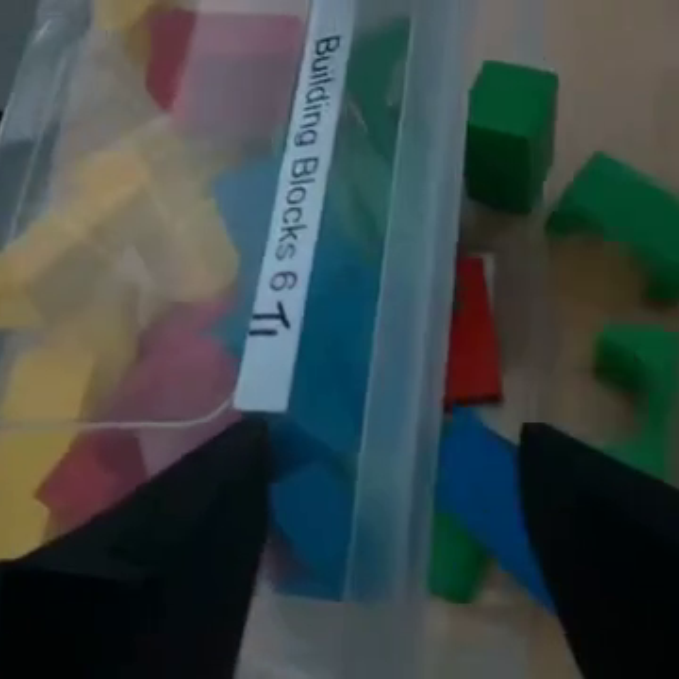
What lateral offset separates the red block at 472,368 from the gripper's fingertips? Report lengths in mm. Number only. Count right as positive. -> +42
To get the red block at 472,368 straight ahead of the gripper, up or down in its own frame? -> down
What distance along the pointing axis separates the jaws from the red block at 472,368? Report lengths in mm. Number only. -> 123
